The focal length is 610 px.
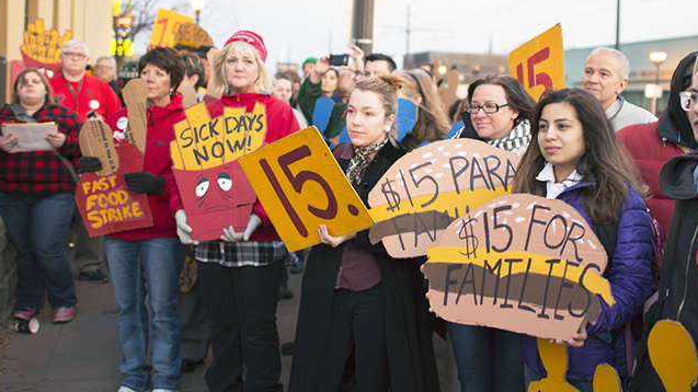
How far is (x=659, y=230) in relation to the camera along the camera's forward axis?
2.29m

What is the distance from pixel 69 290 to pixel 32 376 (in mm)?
1179

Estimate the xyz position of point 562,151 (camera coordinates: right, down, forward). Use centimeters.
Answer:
(81, -17, 227)

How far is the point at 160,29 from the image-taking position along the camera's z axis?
8.23 m

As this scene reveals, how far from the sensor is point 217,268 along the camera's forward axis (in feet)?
10.5

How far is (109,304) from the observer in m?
5.60

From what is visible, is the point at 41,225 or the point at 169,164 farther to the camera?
the point at 41,225

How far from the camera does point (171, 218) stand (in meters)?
3.62

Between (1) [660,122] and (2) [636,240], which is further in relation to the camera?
(1) [660,122]

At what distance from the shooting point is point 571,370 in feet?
7.21

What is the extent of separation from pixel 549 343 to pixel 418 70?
2612 mm

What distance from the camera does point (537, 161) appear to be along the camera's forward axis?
2.42 meters

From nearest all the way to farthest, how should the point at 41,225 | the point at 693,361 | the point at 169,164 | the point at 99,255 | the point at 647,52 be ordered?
the point at 693,361 < the point at 169,164 < the point at 41,225 < the point at 99,255 < the point at 647,52

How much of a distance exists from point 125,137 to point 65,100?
10.3 feet

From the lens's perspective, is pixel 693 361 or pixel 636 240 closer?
pixel 693 361

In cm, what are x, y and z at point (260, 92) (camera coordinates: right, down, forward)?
(-47, -55, 326)

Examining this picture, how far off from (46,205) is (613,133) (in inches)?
169

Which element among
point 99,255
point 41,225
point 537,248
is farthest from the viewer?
point 99,255

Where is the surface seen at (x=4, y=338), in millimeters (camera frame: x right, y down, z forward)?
(-2606, 1087, 4755)

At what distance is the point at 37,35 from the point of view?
7.21 meters

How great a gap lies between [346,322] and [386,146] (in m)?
0.83

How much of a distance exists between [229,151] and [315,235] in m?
0.80

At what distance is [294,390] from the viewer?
2.83 meters
